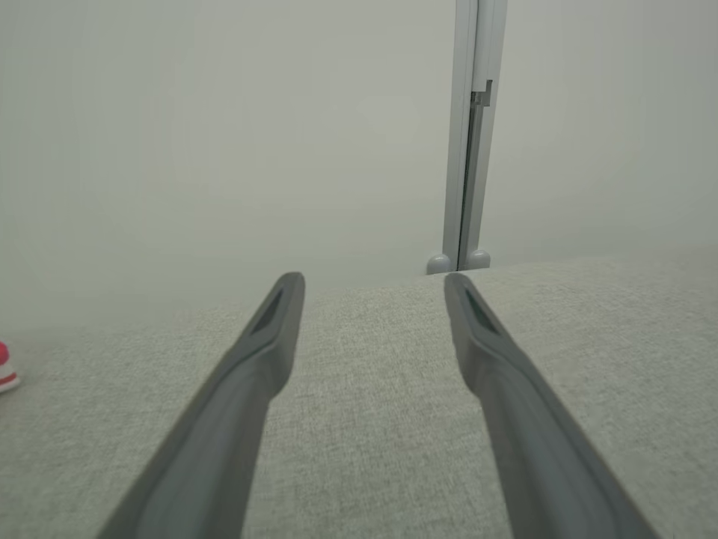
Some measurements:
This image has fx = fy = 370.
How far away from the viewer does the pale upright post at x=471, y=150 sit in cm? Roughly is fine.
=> 53 centimetres
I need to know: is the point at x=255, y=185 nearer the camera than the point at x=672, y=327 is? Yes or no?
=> No
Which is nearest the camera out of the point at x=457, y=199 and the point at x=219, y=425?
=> The point at x=219, y=425
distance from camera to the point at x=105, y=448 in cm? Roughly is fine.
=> 16 centimetres
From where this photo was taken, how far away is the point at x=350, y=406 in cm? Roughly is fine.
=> 17 centimetres
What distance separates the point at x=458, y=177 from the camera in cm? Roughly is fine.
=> 53 centimetres
